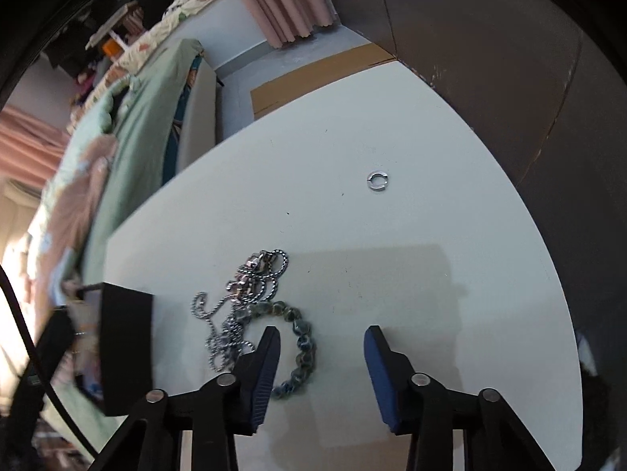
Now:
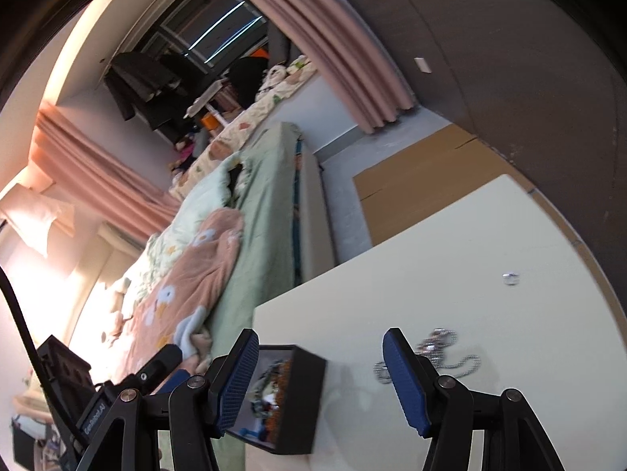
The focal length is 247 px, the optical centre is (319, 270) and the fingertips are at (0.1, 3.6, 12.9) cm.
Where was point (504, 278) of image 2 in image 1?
[368, 181]
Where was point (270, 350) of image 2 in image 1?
[92, 291]
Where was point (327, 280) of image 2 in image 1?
[169, 195]
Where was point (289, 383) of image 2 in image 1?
[101, 327]
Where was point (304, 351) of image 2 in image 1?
[118, 288]
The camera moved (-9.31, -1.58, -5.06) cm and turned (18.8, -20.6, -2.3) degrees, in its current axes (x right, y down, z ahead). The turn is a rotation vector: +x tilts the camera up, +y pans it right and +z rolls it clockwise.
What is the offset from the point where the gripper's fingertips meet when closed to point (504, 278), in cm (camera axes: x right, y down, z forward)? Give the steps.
Match in image 1: (368, 181)
Lens distortion: too large to triangulate
Depth: about 18.6 cm
Right of the camera: about 17.6 cm
Down from the camera: about 0.8 cm
From the fingertips = (right, down, depth) - fingertips = (17.6, 0.8, 18.6) - (0.1, 3.6, 12.9) = (17.5, -2.8, 5.7) cm
If I closed now, would that point be between the fingertips? no
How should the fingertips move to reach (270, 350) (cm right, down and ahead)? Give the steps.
Match in image 1: (92, 291)
Lens distortion: too large to triangulate
Depth: about 27.0 cm
Right of the camera: about -5.6 cm
Down from the camera: about 9.2 cm
From the fingertips = (right, down, depth) - fingertips = (-5.6, 9.2, 27.0) - (0.1, 3.6, 12.9) = (-5.7, 5.6, 14.1) cm
If I closed now, would that point be between the fingertips? no
